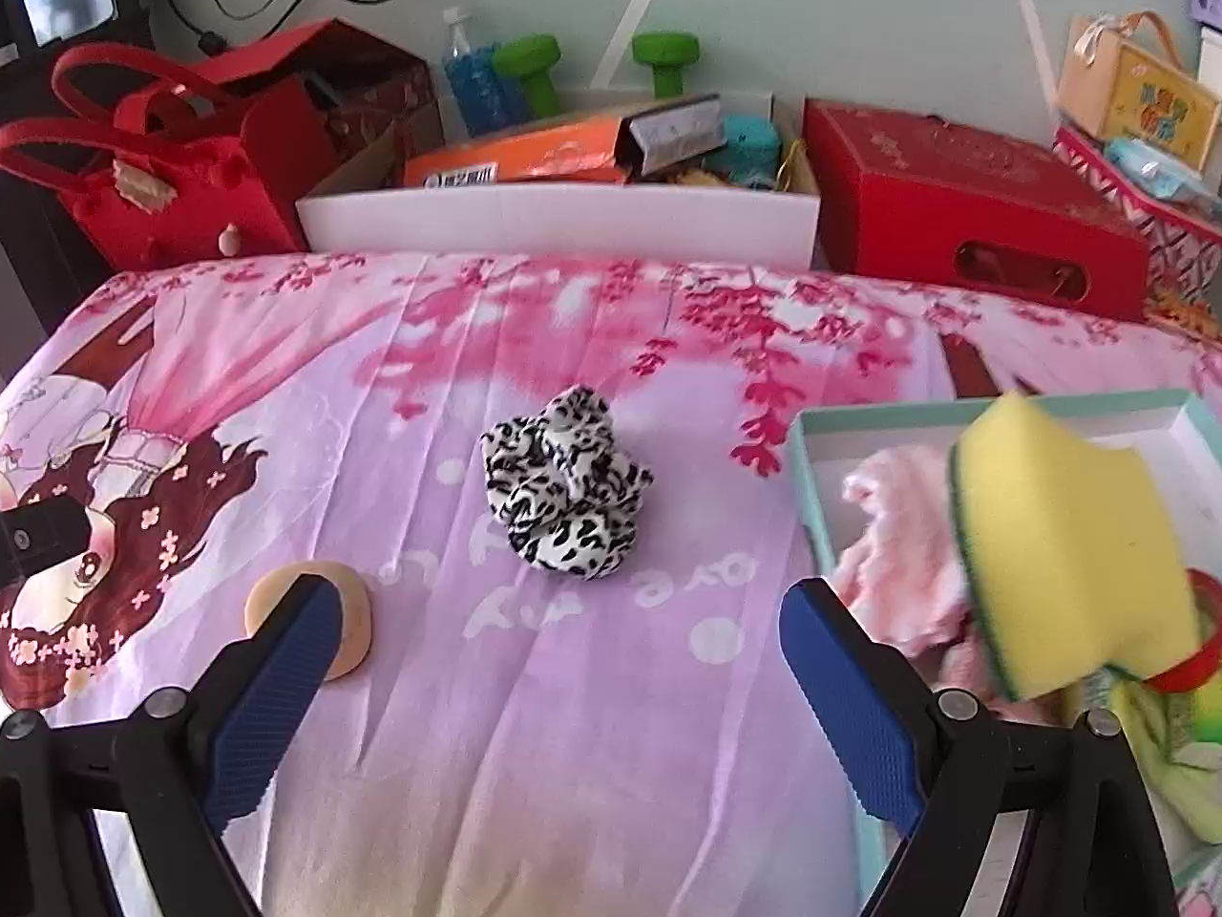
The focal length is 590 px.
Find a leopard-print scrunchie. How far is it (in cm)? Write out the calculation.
Location: (565, 497)
Edge pixels: (504, 526), (630, 457)
Apparent span = sqrt((630 - 504)**2 + (526 - 457)**2) = 144 px
Real span ~ 5.3 cm
Depth = focal length * real span / apparent span = 590 * 5.3 / 144 = 21.7 cm
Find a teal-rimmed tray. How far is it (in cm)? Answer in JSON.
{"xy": [809, 497], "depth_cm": 19.9}
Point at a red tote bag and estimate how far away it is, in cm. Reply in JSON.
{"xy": [164, 162], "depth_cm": 35.5}
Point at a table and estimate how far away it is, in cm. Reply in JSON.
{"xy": [546, 697], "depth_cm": 18.0}
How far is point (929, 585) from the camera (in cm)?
14.0
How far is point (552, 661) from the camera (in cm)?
19.0
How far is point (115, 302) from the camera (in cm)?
40.7
